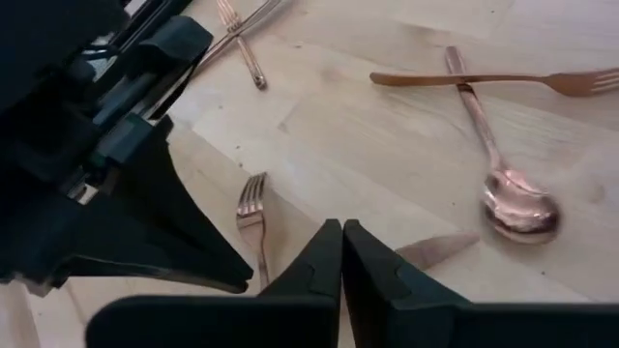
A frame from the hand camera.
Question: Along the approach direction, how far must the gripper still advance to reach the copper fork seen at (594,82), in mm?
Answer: 105 millimetres.

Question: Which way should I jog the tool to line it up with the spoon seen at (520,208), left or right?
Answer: Right.

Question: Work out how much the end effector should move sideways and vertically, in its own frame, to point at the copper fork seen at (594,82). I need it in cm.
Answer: Right: 17 centimetres and up: 4 centimetres.

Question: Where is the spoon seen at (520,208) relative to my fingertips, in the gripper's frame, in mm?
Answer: Right: 110 millimetres, down: 24 millimetres and forward: 65 millimetres.

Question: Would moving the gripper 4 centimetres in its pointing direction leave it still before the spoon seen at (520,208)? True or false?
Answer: True.

